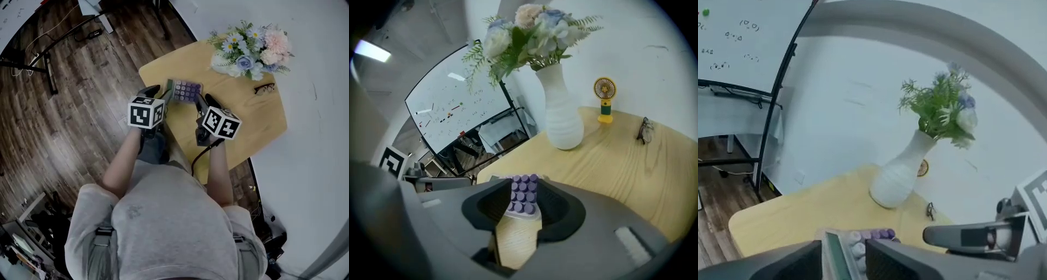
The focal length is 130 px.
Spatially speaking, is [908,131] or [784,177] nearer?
[908,131]

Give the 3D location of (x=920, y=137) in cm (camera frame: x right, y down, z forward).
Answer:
(10.4, -0.8, 29.2)

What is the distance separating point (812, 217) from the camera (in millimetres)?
165

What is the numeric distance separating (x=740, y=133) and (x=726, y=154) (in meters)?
0.846

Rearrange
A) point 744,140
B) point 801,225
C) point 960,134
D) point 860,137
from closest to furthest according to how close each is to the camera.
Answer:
point 801,225 < point 960,134 < point 860,137 < point 744,140

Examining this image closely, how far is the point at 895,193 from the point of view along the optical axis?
282mm

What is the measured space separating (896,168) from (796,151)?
2.409ft

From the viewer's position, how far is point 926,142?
0.941ft

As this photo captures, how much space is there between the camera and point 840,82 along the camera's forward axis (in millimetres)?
702

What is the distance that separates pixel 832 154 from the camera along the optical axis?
0.688 m

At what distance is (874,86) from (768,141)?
0.909m

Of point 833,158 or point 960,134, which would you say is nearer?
point 960,134

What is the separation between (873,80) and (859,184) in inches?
20.12

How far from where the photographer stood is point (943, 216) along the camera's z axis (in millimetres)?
488

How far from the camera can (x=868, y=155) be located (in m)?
0.630

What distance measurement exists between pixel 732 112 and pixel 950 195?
43.83 inches

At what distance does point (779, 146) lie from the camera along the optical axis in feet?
2.723

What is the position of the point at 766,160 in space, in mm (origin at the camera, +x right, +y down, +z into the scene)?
(-904, 133, 885)

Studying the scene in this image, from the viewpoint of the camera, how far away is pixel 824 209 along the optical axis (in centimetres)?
19.5

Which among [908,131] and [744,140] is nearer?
[908,131]

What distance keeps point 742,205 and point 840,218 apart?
37.07 inches

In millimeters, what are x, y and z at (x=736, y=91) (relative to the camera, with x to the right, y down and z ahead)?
(-654, -301, 452)

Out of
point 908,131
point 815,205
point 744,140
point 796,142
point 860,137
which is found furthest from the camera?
point 744,140
